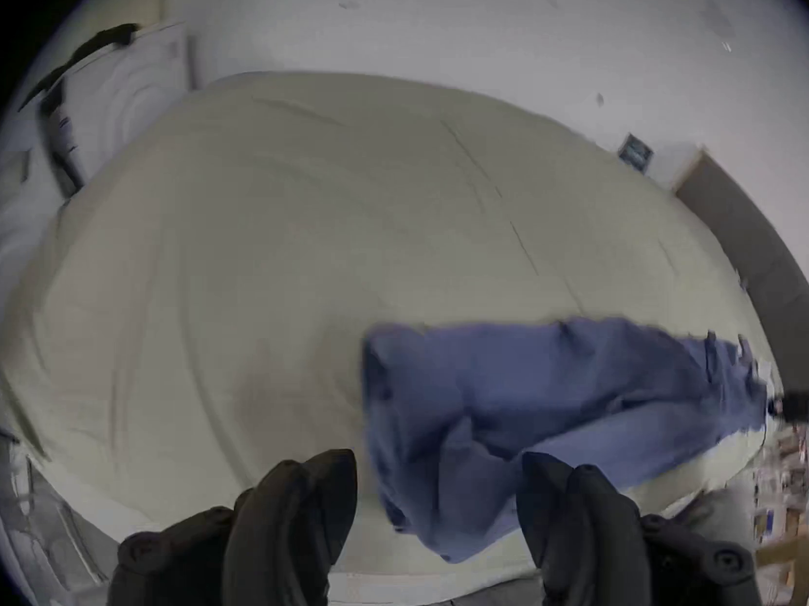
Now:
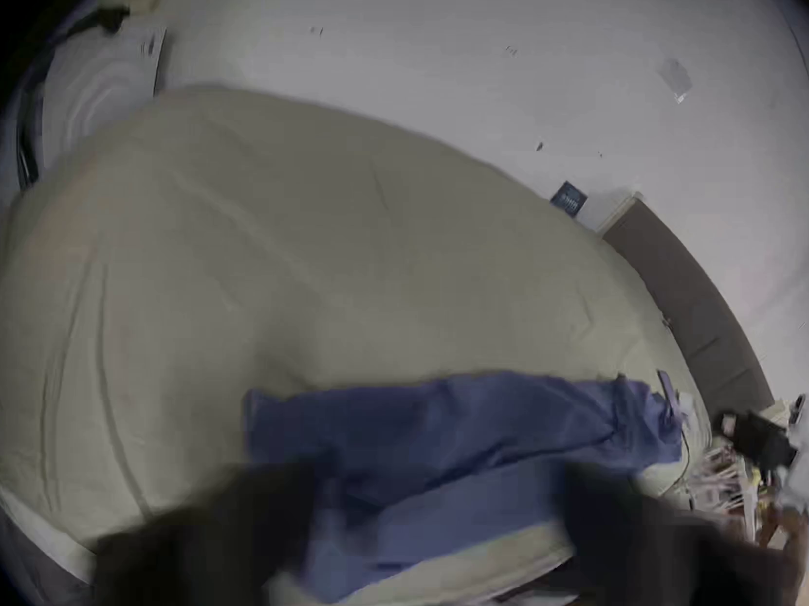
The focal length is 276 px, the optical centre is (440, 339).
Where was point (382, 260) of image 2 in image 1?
[477, 210]
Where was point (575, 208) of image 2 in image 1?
[642, 163]
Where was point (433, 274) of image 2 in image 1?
[528, 222]
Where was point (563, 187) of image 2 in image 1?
[628, 141]
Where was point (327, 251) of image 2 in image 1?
[421, 202]
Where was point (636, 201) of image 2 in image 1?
[703, 156]
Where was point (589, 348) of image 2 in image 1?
[679, 303]
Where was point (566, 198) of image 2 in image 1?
[633, 152]
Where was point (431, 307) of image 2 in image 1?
[533, 254]
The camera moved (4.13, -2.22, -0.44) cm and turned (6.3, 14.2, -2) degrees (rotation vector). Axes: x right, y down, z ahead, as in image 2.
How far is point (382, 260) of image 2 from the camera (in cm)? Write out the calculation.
In image 1: (477, 210)
Lens distortion: too large to triangulate
Estimated depth ≈ 31.7 cm
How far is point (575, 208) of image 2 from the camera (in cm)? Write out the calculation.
In image 1: (642, 163)
Lens distortion: too large to triangulate
Estimated depth ≈ 118.9 cm
